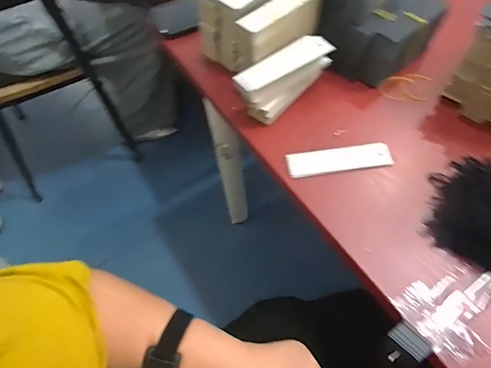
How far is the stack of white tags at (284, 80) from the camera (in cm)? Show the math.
Edge pixels: (245, 101), (336, 49)
Physical size: about 14.1 cm
Size in pixels = sqrt((336 - 245)^2 + (101 - 49)^2) = 105 px
Focal length: about 370 px
Depth = focal length * physical size / size in pixels = 370 * 14.1 / 105 = 49.7 cm
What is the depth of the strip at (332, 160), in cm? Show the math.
Edge pixels: (287, 167), (391, 153)
Physical size: about 13.0 cm
Size in pixels = sqrt((391 - 287)^2 + (167 - 153)^2) = 105 px
Depth = focal length * physical size / size in pixels = 370 * 13.0 / 105 = 45.8 cm
